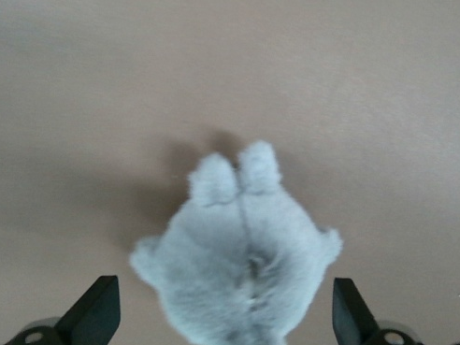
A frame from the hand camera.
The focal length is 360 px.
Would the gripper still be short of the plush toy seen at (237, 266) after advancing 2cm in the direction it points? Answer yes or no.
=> No
